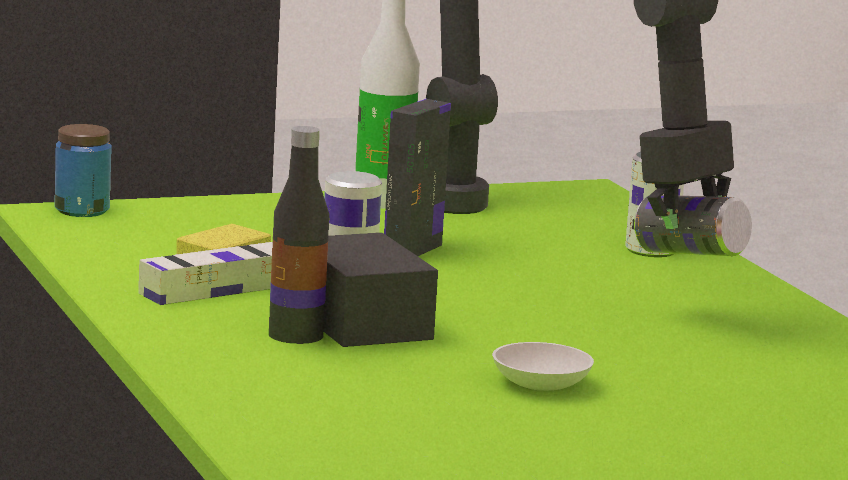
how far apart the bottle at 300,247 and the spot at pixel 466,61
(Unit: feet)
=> 2 feet.
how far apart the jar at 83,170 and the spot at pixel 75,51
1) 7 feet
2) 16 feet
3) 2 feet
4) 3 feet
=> 4
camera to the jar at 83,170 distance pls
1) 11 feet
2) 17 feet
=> 1
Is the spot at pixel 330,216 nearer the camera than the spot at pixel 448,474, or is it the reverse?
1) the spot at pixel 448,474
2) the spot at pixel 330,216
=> 1
